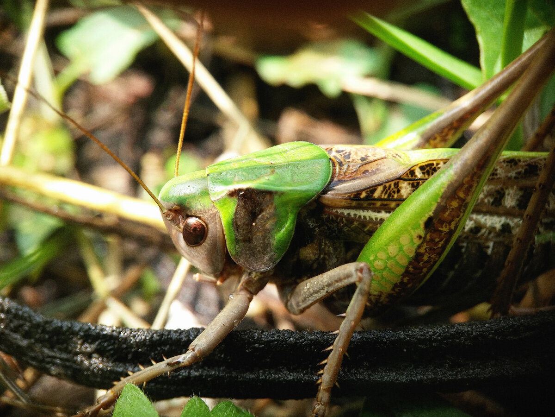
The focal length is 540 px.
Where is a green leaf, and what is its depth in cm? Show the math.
Location: (422, 52)
Endpoints: (353, 16), (480, 83)
Size in the image = sqrt((480 - 353)**2 + (83 - 16)**2) = 144 px
Actual size ~ 1.2 cm
Distance = focal length * actual size / size in the image = 540 * 1.2 / 144 = 4.5 cm
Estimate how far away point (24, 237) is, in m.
0.05
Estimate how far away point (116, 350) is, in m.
0.04
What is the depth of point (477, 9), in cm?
4.3
